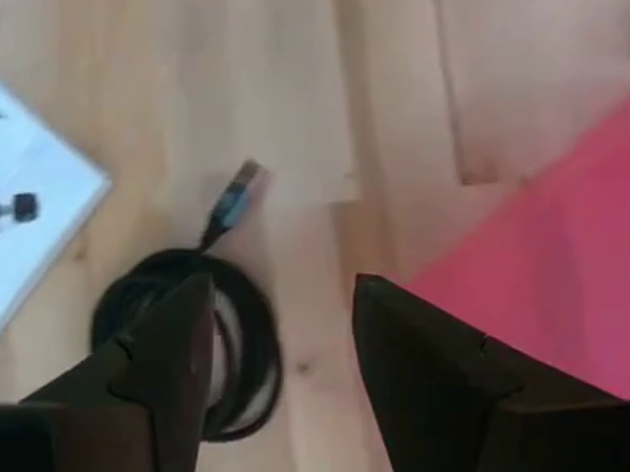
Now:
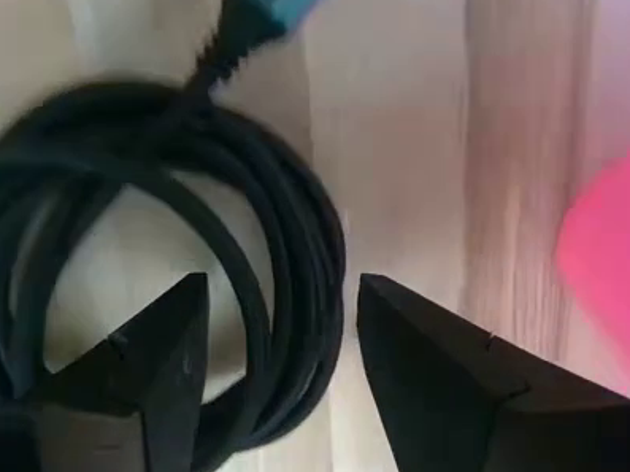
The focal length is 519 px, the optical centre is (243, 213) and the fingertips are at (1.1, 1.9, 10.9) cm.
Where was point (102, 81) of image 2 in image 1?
[171, 249]
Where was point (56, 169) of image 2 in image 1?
[157, 286]
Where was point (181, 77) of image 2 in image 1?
[195, 247]
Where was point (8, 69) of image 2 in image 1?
[144, 245]
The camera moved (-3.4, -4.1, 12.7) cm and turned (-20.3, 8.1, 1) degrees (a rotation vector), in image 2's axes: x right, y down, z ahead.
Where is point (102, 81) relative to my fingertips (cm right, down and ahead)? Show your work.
Same point in image 1: (171, 249)
Lens distortion: small
Corrected for the turn = (171, 249) rotated by (20.3, -8.1, -1) degrees = (88, 61)
Parallax in y = 61 - 81 = -20 px
Pixels from centre = 61 - 213 = -152 px
Depth = (focal length * move down - pixels from centre * move ahead) / parallax = (519 * (-4.1) - (-152) * 12.7) / (-20) = (-2127.9 - (-1930.4)) / (-20) = -197.5 / (-20) = 9.9 cm
Right of the camera = (x - centre x) * depth / focal length = (102 - 243) * 9.9 / 519 = -2.7 cm
Down from the camera = (y - centre y) * depth / focal length = (81 - 213) * 9.9 / 519 = -2.5 cm
From the fingertips = (right, down, depth) - fingertips = (-2.7, -2.5, 9.9) - (1.1, 1.9, 10.9) = (-3.8, -4.4, -1.0) cm
Between the fingers? no
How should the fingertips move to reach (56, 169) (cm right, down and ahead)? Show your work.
Same point in image 1: (157, 286)
Lens distortion: small
Corrected for the turn = (157, 286) rotated by (20.3, -8.1, -1) degrees = (77, 101)
Parallax in y = 101 - 169 = -68 px
Pixels from centre = 101 - 213 = -112 px
Depth = (focal length * move down - pixels from centre * move ahead) / parallax = (519 * (-4.1) - (-112) * 12.7) / (-68) = (-2127.9 - (-1422.4)) / (-68) = -705.5 / (-68) = 10.4 cm
Right of the camera = (x - centre x) * depth / focal length = (56 - 243) * 10.4 / 519 = -3.7 cm
Down from the camera = (y - centre y) * depth / focal length = (169 - 213) * 10.4 / 519 = -0.9 cm
From the fingertips = (right, down, depth) - fingertips = (-3.7, -0.9, 10.4) - (1.1, 1.9, 10.9) = (-4.8, -2.8, -0.5) cm
Between the fingers? no
